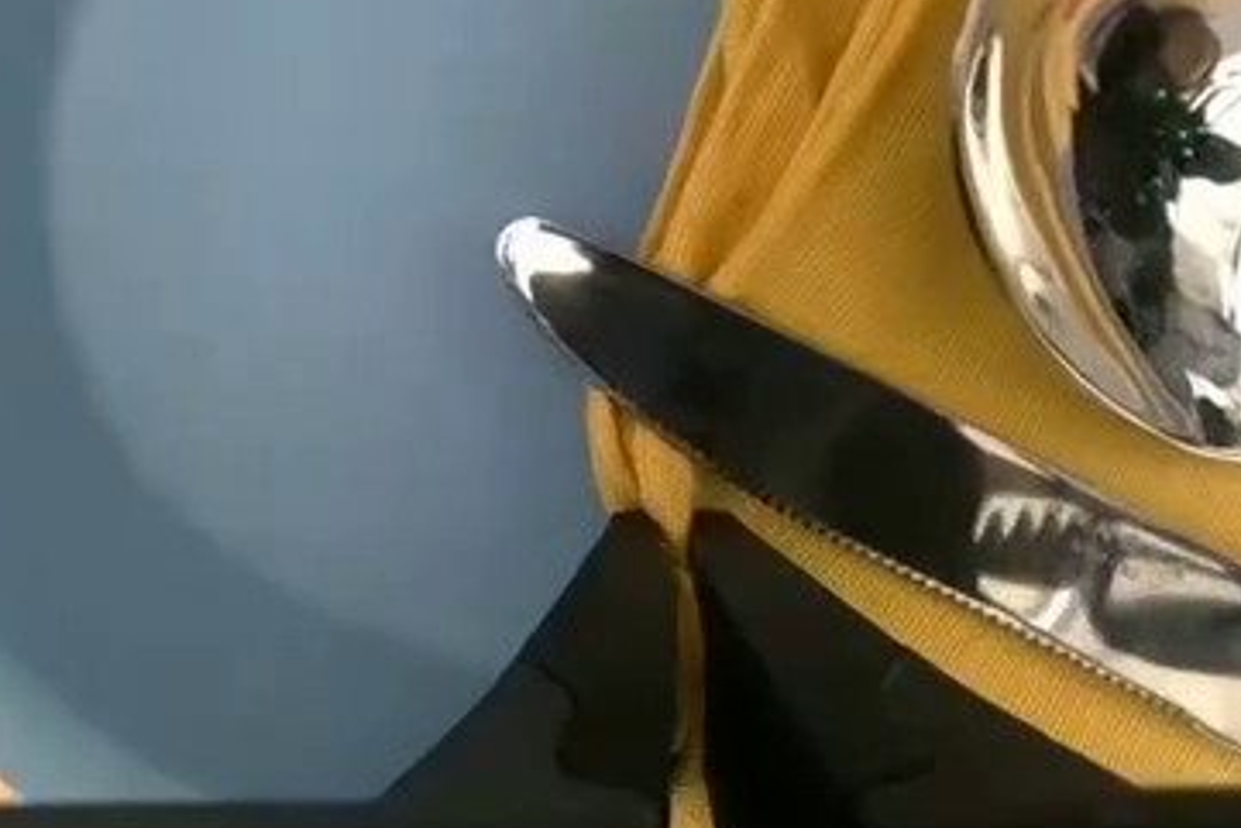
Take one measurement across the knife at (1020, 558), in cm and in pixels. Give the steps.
Real span ~ 1.5 cm
Endpoints: (991, 617), (1062, 476)
Apparent span = sqrt((1062 - 991)**2 + (617 - 476)**2) = 158 px
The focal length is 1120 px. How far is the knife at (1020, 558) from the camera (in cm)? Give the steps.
Depth = focal length * real span / apparent span = 1120 * 1.5 / 158 = 10.6 cm
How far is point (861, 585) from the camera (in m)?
0.11
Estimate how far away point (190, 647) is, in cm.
10.3
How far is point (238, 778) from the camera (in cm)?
9.7
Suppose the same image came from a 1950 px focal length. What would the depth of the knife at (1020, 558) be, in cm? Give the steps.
Depth = focal length * real span / apparent span = 1950 * 1.5 / 158 = 18.5 cm
